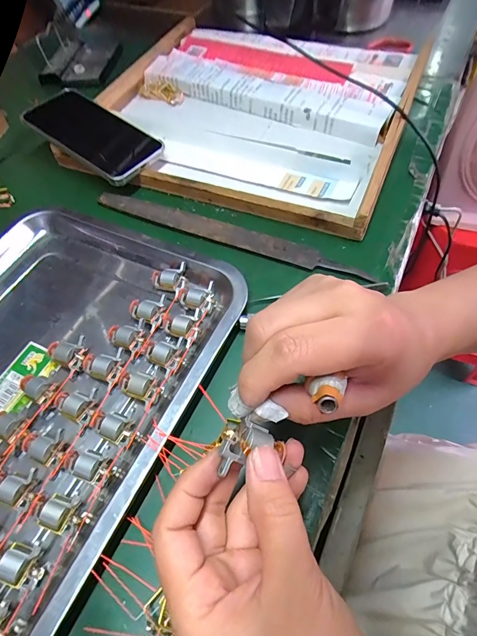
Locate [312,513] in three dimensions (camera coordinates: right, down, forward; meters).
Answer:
(0.046, 0.122, 0.226)

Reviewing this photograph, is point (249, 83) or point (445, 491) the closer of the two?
point (445, 491)

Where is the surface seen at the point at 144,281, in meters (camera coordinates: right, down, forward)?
(-0.088, -0.034, 0.337)

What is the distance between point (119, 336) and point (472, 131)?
701 mm

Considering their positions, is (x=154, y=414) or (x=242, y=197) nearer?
(x=154, y=414)

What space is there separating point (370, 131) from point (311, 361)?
1.217 ft

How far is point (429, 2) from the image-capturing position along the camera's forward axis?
2.284ft

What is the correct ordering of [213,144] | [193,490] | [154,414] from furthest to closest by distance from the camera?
[213,144], [154,414], [193,490]

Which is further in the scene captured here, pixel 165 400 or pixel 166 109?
pixel 166 109

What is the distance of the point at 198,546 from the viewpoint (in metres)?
0.154

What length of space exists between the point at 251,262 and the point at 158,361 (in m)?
0.129

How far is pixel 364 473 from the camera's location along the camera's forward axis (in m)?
0.277

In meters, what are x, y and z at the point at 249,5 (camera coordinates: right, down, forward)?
(0.019, -0.546, 0.634)

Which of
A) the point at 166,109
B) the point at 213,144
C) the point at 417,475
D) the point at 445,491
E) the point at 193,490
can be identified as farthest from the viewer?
the point at 166,109

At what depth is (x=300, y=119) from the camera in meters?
0.440

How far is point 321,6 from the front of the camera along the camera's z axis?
55.5 cm

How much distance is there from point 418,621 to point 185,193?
440mm

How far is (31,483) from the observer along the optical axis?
237 millimetres

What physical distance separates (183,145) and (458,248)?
2.080 feet

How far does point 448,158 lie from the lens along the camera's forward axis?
2.328 ft

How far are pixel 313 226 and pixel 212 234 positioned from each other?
9.8 cm

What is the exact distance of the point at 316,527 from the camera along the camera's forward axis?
0.224 m

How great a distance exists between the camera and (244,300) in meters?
0.296
